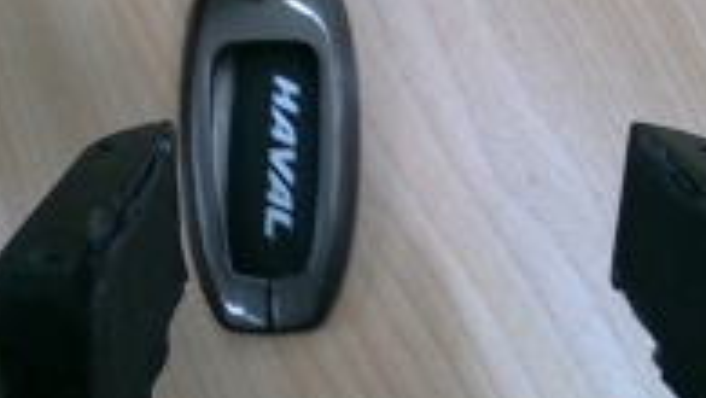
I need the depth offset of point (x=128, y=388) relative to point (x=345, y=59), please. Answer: Around -102 mm, I think.
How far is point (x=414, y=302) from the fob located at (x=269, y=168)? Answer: Around 47 mm, point to point.
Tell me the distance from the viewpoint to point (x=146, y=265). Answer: The camera is 80 mm from point (x=146, y=265).
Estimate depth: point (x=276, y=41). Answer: 176 mm, roughly.
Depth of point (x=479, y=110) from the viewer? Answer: 193 mm.
